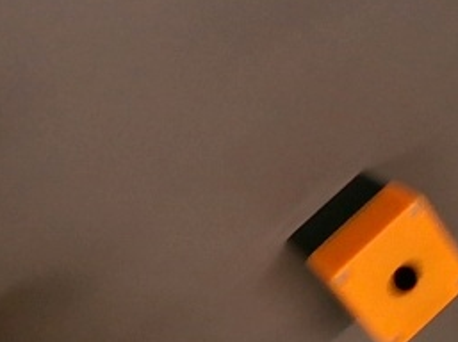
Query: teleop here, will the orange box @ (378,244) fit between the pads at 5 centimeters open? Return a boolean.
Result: False
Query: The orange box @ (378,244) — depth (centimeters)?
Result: About 40.6 centimeters.
